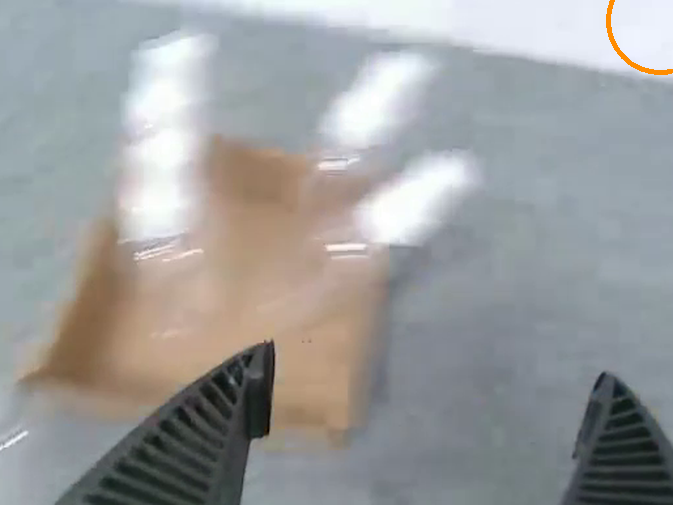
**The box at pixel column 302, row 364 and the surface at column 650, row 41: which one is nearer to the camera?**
The box at pixel column 302, row 364

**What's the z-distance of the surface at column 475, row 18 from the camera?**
Roughly 54.6 cm

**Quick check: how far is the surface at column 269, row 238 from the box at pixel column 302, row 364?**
Roughly 9.9 cm

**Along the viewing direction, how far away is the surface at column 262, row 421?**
Roughly 12.1 cm

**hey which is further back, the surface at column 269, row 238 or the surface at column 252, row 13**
The surface at column 252, row 13

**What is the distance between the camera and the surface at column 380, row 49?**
Roughly 54.2 cm

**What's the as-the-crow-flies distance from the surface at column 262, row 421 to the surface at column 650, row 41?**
Roughly 57.5 cm

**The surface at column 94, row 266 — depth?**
Roughly 36.4 cm

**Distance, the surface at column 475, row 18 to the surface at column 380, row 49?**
Roughly 9.1 cm

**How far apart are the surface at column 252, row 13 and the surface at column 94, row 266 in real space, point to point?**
Roughly 30.6 cm

